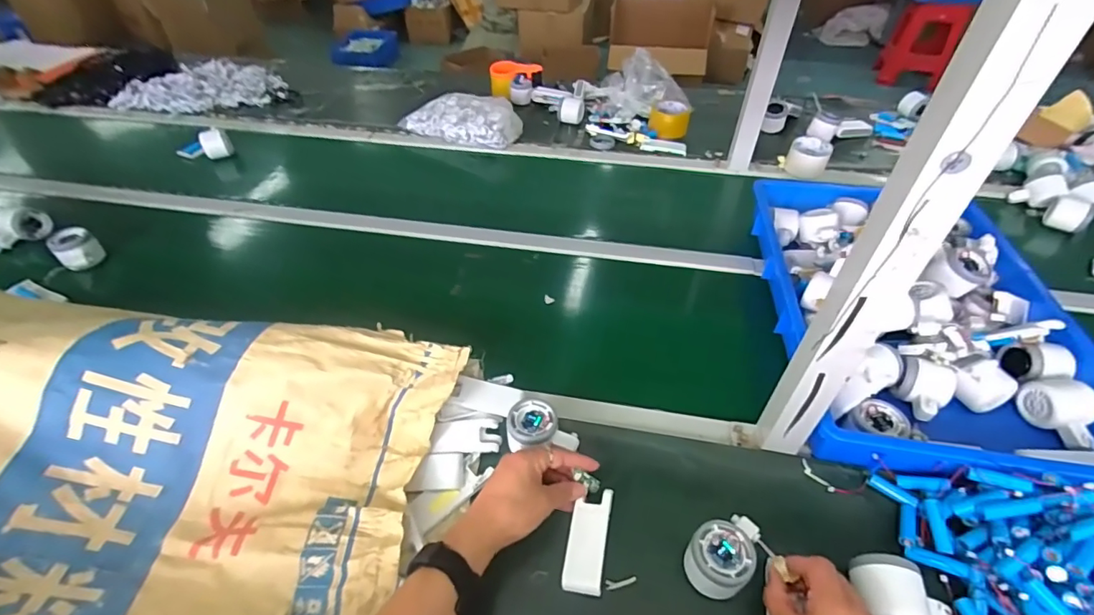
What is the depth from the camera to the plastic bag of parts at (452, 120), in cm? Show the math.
Edges: (401, 120), (522, 134)
Real size parallel to the image plane ≈ 29.3 cm
Size in pixels = √((522 - 401)² + (134 - 120)²) = 122 px
Focal length ≈ 490 px
Depth = focal length · real size / size in pixels = 490 · 29.3 / 122 = 117.7 cm
